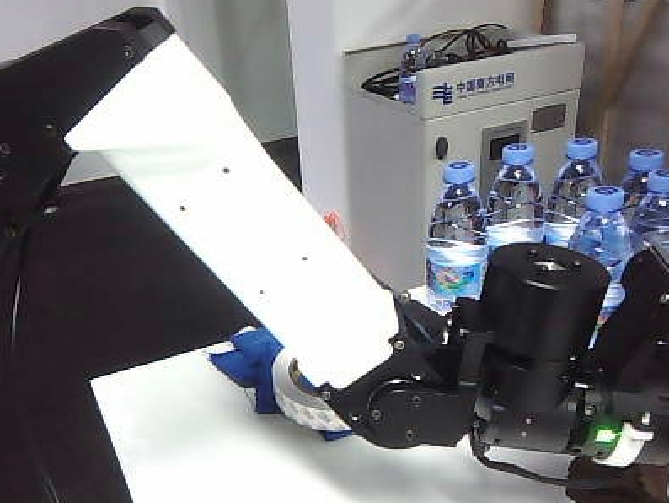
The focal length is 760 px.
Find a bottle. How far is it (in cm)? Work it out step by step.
Location: (457, 250)
Edge pixels: (428, 237), (484, 237)
Size in pixels = 484 - 428 = 56 px
Actual size ≈ 6.0 cm
Depth = focal length * actual size / size in pixels = 760 * 6.0 / 56 = 81.4 cm
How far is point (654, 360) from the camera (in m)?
0.426
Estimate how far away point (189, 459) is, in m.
0.686
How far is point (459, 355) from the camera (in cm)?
43.4
